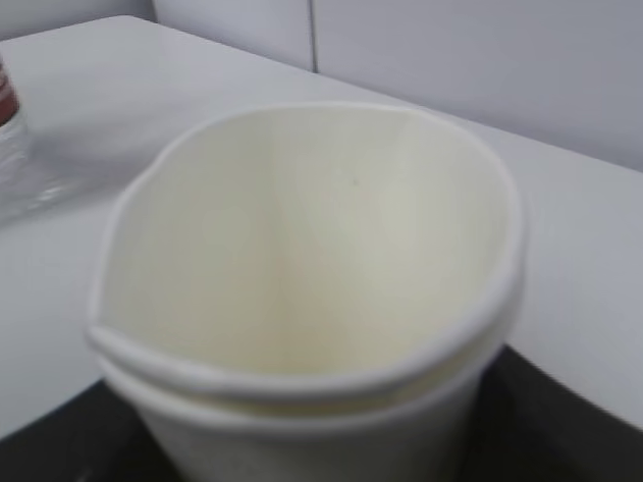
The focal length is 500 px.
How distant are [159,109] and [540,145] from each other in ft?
0.998

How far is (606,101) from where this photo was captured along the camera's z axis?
30.0 cm

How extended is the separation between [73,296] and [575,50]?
31.0 cm

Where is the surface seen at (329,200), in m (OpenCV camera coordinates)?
(0.002, -0.010, 0.117)

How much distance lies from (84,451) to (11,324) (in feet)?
0.652

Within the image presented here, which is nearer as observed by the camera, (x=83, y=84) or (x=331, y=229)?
(x=331, y=229)

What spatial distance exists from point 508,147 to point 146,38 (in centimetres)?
49.3

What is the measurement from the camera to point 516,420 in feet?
0.235

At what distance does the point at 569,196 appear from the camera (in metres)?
0.279

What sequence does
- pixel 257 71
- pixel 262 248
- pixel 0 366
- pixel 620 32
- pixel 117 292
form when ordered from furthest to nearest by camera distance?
pixel 257 71 > pixel 620 32 > pixel 0 366 > pixel 262 248 > pixel 117 292

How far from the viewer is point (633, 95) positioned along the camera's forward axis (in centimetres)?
28.8

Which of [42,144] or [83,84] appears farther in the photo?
[83,84]

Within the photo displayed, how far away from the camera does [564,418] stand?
72 mm

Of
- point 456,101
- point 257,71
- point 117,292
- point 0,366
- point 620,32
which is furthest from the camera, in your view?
point 257,71

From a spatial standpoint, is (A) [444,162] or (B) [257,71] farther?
(B) [257,71]

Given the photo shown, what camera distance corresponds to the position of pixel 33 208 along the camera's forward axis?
0.310 m

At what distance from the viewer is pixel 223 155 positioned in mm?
103

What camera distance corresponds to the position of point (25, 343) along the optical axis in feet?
0.720

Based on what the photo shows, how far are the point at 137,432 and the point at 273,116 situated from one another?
6.5cm

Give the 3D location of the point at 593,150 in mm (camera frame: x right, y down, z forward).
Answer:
(175, -59, 322)

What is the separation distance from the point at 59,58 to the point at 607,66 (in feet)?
1.845

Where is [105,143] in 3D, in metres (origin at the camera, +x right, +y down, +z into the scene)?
(-0.164, -0.074, 0.380)

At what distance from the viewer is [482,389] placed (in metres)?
0.082
